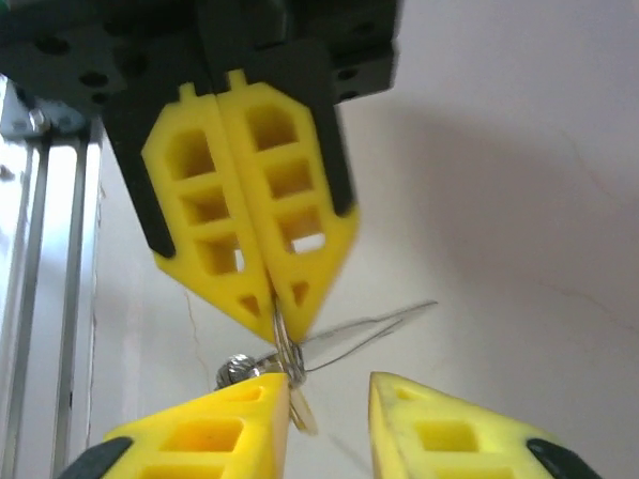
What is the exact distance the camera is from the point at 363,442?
268 millimetres

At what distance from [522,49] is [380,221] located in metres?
0.256

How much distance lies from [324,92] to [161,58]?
3.9 centimetres

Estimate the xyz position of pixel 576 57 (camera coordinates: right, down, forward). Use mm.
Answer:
(263, -187, 425)

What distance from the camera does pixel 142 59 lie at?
10.1 cm

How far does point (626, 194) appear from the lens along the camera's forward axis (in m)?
0.358

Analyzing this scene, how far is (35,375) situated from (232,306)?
249 mm

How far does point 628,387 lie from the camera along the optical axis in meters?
0.290

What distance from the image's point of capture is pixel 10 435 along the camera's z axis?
25.9 centimetres

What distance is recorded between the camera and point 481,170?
361mm

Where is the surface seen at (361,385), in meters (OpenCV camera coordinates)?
(0.028, 0.099, 0.282)

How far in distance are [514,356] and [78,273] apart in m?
0.320

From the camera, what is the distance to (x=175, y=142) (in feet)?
0.322

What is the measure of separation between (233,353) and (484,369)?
6.86 inches

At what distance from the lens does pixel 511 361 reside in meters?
0.294

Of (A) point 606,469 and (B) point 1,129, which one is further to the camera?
(B) point 1,129

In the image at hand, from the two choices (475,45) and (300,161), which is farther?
(475,45)

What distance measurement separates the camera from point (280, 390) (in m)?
0.082

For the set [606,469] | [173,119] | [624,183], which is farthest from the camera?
[624,183]

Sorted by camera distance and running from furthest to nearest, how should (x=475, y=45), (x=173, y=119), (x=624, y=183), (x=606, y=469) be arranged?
(x=475, y=45) > (x=624, y=183) > (x=606, y=469) > (x=173, y=119)

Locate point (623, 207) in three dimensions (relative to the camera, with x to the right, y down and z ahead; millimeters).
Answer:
(259, -27, 352)

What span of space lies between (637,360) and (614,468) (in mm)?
78

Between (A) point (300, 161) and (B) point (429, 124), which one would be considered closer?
(A) point (300, 161)
